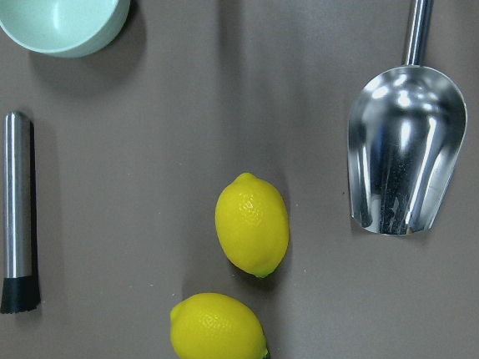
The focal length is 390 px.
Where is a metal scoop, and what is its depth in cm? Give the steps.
Pixel: (409, 114)
Opposite edges: (354, 101), (463, 135)
Size in pixels = √((463 - 354)² + (135 - 101)²) = 114 px
True size ≈ 9.4 cm
Distance = focal length · true size / size in pixels = 390 · 9.4 / 114 = 32.2 cm
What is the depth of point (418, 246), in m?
0.36
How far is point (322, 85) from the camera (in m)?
0.38
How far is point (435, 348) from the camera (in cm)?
35.5
